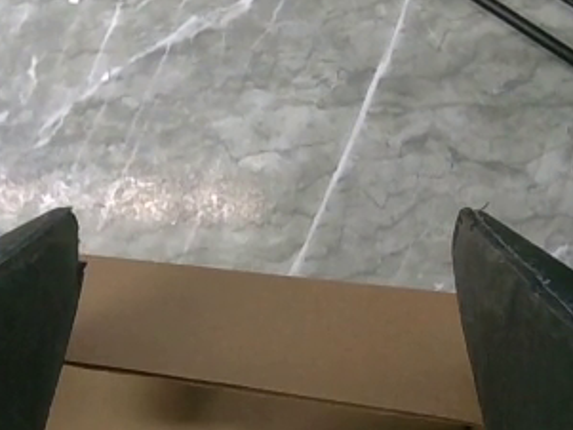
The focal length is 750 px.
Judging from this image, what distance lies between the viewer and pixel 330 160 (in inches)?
10.85

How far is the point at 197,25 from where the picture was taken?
28.6cm

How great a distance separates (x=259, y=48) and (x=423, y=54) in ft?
0.20

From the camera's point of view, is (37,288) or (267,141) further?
(267,141)

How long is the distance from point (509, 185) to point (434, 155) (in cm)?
2.8

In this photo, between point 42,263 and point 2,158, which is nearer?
point 42,263

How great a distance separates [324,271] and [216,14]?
0.350 ft

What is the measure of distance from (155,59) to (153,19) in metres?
0.02

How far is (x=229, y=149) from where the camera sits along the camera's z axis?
0.28 metres

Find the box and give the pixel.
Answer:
[238, 389]

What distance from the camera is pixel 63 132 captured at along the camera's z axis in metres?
0.29

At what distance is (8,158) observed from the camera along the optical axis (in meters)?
0.29

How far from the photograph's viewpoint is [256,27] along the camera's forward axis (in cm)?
28.3

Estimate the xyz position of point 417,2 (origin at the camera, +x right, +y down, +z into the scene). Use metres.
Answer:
(0.049, -0.080, 0.276)

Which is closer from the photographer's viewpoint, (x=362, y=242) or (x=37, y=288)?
(x=37, y=288)

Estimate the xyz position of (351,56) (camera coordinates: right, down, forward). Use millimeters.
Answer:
(24, -60, 277)

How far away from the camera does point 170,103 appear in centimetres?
28.5

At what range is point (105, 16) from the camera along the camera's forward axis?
0.955 ft
